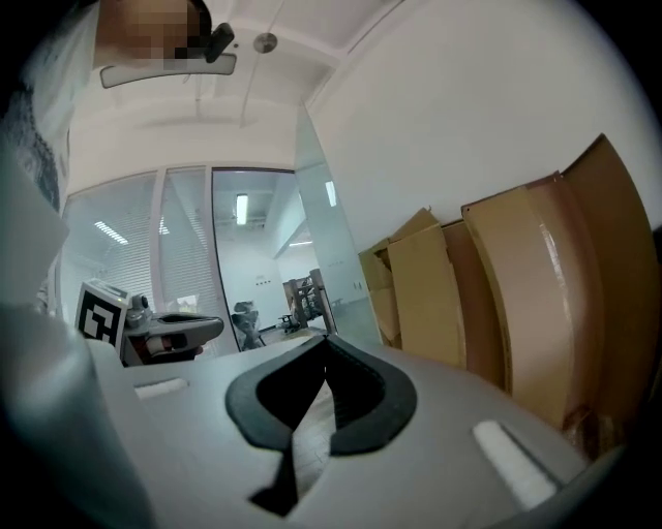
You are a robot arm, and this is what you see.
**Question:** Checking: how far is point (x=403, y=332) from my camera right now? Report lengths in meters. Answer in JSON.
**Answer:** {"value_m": 0.653}

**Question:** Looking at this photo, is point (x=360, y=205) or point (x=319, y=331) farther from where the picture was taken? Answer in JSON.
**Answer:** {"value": "point (x=319, y=331)"}

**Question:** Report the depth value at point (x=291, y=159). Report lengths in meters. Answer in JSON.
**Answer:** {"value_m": 1.470}

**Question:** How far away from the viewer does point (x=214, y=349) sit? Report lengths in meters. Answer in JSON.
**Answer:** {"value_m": 0.802}

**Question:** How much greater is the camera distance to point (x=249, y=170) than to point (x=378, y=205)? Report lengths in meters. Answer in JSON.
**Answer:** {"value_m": 0.205}

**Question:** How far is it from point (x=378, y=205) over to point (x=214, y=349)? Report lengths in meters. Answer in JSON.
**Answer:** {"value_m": 1.484}

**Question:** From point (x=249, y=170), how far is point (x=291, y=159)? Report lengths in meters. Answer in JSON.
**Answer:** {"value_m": 0.468}

